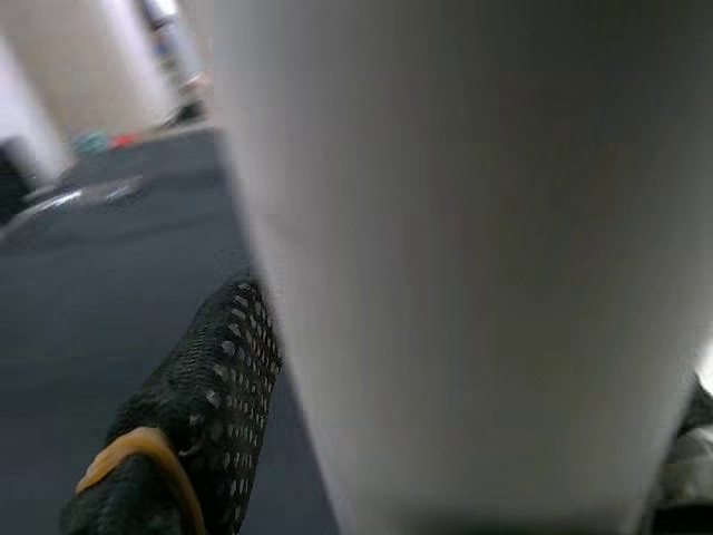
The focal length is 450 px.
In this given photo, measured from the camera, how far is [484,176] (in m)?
0.067

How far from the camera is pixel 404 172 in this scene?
0.069 meters

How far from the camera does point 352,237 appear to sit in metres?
0.075

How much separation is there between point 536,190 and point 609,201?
0.011 m

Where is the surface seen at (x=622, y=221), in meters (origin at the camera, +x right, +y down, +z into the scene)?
(0.039, -0.006, 0.066)

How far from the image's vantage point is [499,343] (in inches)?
2.63

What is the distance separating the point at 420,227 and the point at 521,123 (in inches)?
0.82

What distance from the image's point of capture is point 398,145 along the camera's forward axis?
0.069 m

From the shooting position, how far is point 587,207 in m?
0.064

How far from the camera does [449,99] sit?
2.52 inches

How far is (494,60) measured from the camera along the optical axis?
6.3 centimetres

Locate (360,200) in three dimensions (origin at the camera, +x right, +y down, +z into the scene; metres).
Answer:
(0.000, -0.010, 0.072)

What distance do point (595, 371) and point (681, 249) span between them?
0.023m

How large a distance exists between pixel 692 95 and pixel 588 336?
3.6cm

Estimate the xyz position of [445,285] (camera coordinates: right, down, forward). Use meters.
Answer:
(0.013, 0.004, 0.069)

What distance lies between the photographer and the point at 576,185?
6.2cm
